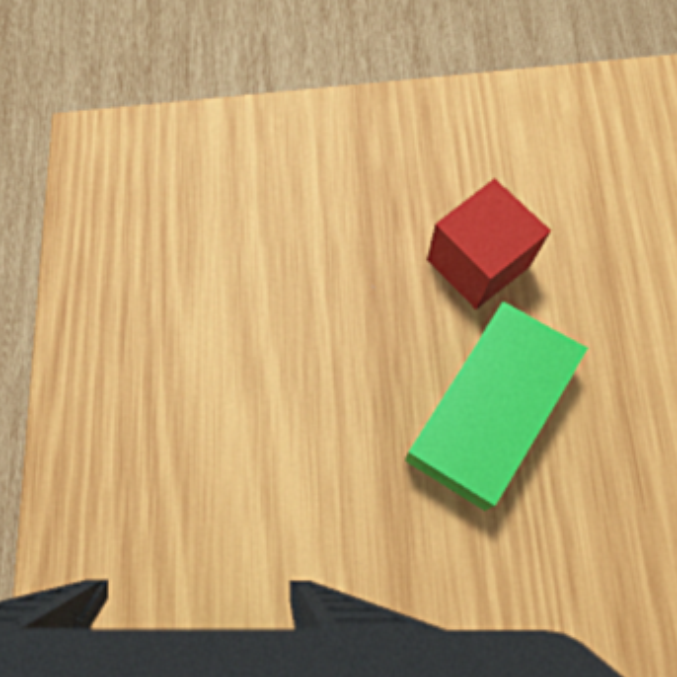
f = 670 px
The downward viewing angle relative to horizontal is 70°.
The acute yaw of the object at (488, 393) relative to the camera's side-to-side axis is 57°.
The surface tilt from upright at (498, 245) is 90°.
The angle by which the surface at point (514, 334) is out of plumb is 90°.
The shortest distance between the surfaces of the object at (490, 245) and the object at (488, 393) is 7mm.
